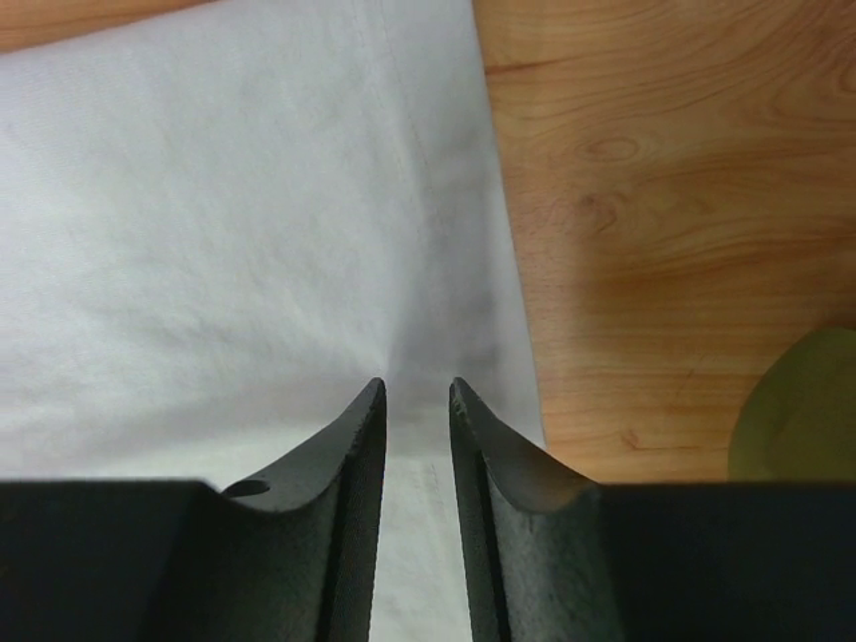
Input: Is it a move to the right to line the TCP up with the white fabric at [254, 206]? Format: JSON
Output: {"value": false}
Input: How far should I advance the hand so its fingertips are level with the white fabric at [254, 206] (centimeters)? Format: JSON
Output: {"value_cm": 3.8}
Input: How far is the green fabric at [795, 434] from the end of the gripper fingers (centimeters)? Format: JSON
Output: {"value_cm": 10.3}
